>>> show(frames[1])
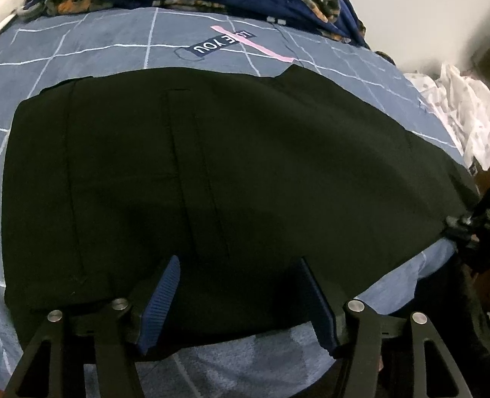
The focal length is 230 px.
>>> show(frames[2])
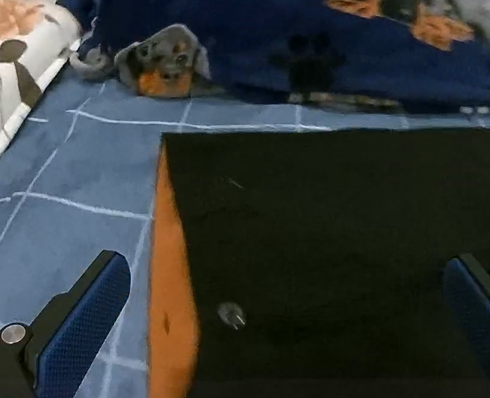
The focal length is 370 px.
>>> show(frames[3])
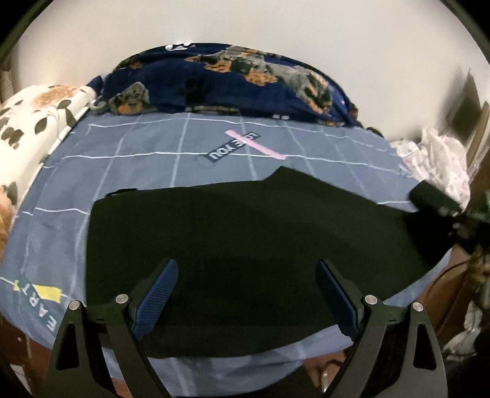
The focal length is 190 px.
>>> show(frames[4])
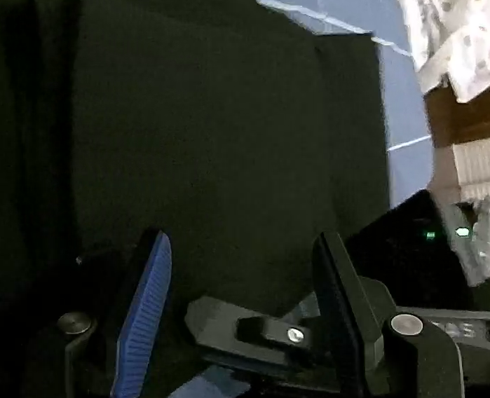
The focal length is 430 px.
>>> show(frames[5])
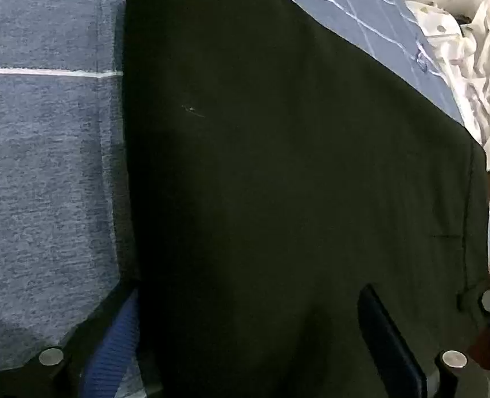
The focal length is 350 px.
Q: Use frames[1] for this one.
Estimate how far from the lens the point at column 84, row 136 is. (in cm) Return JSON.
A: {"answer_cm": 10.6}
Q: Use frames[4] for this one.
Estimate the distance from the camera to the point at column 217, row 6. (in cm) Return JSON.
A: {"answer_cm": 19.7}
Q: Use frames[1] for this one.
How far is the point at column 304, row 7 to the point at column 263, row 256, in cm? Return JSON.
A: {"answer_cm": 49.7}
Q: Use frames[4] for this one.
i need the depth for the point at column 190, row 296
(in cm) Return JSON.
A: {"answer_cm": 16.9}
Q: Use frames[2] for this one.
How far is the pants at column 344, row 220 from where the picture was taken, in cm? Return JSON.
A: {"answer_cm": 28.4}
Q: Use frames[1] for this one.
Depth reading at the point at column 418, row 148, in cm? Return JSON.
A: {"answer_cm": 29.3}
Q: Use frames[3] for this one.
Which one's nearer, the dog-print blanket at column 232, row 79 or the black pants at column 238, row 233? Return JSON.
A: {"answer": "black pants"}
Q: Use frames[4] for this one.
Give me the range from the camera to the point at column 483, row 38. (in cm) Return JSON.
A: {"answer_cm": 96.7}
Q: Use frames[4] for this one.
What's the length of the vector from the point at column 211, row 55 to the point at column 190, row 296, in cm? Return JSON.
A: {"answer_cm": 10.4}
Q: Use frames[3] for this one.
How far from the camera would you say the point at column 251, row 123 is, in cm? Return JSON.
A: {"answer_cm": 41.4}
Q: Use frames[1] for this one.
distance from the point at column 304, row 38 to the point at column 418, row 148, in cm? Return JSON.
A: {"answer_cm": 30.0}
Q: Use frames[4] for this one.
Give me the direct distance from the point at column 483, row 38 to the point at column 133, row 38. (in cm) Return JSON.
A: {"answer_cm": 112.0}
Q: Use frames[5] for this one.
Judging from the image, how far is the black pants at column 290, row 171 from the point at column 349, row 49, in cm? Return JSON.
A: {"answer_cm": 10.5}
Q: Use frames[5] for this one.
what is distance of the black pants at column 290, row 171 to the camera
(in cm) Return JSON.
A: {"answer_cm": 14.5}
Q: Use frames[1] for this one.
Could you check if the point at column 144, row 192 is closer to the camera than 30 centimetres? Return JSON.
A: {"answer": true}
